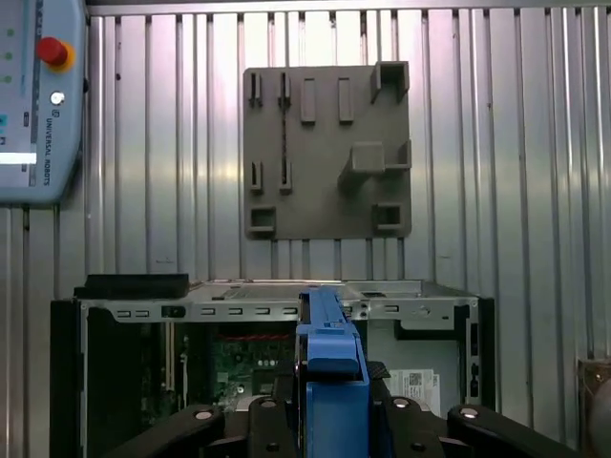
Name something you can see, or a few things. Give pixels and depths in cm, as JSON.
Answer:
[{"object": "blue strip", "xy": [328, 355], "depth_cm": 13.0}, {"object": "teach pendant", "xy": [37, 96], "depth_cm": 45.3}]

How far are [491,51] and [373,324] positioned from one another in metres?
0.404

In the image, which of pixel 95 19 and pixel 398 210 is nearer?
pixel 398 210

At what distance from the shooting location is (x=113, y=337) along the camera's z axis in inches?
14.45

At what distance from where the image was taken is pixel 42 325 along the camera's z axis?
0.479 m

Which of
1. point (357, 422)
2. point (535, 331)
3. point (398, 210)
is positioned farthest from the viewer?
point (535, 331)

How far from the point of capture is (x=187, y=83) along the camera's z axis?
1.598ft

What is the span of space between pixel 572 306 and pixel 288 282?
14.27 inches

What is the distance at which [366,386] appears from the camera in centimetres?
12.6

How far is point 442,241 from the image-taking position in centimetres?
48.1

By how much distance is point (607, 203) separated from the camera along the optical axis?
0.482 m

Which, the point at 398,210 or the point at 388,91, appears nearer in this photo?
the point at 398,210

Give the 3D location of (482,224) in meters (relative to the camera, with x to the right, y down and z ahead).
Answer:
(0.229, -0.011, 0.482)

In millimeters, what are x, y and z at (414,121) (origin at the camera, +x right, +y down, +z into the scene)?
(144, -144, 487)

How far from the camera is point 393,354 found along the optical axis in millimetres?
317

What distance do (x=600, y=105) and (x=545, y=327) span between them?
297 mm

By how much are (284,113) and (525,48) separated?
1.071 ft

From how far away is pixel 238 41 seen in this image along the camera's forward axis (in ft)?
1.618
